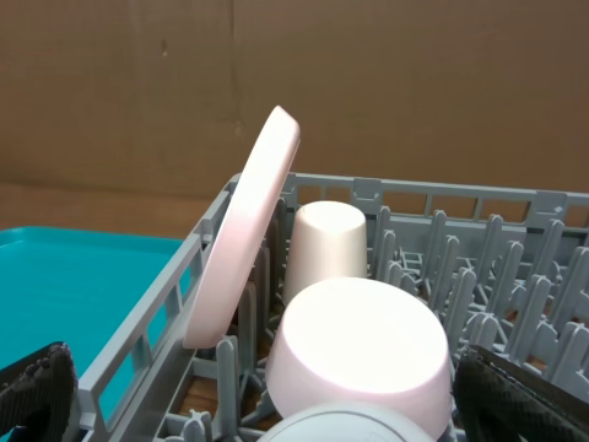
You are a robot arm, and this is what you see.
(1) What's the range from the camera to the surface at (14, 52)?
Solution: about 57.5 centimetres
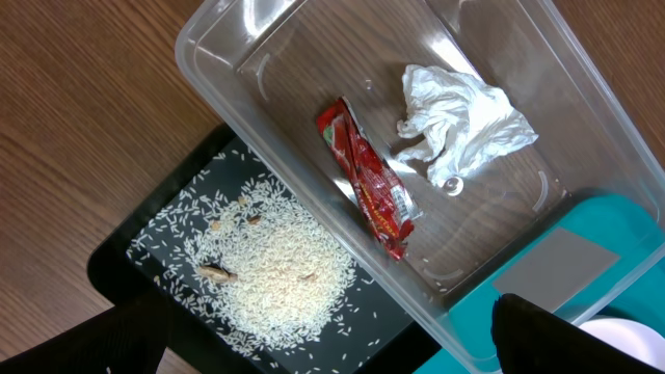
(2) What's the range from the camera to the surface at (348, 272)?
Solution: about 32.5 centimetres
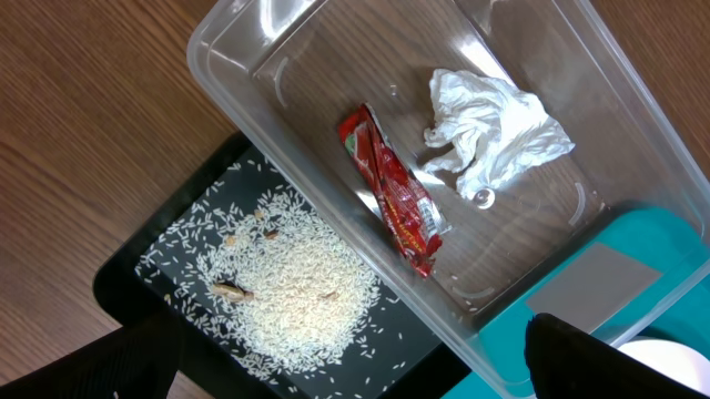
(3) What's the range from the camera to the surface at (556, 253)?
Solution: about 32.8 centimetres
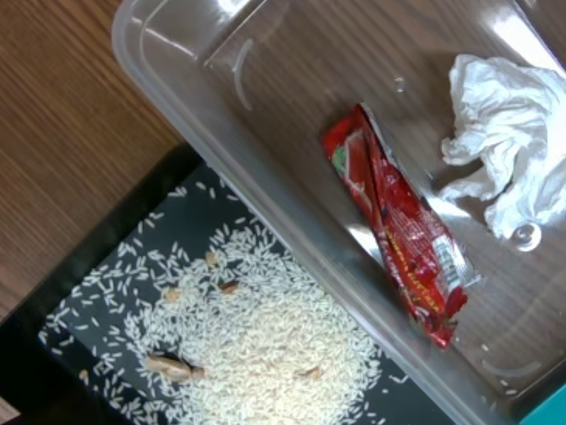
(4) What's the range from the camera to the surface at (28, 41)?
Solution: about 30.5 centimetres
